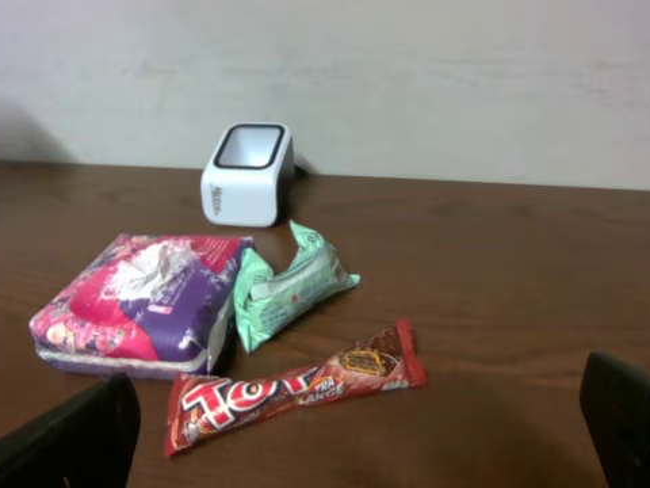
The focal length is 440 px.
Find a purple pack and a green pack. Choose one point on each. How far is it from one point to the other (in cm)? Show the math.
Purple pack: at (137, 317), depth ≈ 28.8 cm
Green pack: at (272, 297), depth ≈ 32.7 cm
Difference across the image ≈ 8.3 cm
Depth difference = 32.7 - 28.8 = 3.9 cm
Straight-line distance = √(difference across the image² + depth difference²) = √(8.3² + 3.9²) = 9.2 cm
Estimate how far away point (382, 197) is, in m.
0.556
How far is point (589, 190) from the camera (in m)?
0.558
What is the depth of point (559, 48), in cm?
48.5
